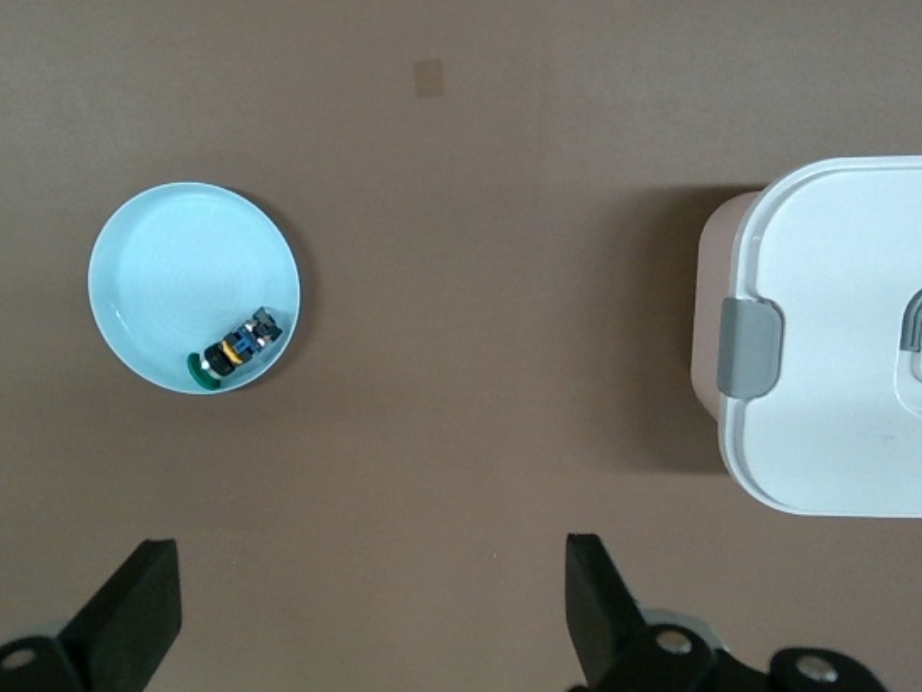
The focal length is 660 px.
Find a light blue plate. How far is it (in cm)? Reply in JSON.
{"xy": [188, 258], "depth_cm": 57.7}
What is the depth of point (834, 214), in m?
0.401
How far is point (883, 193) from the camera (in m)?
0.398
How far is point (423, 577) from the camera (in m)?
0.621
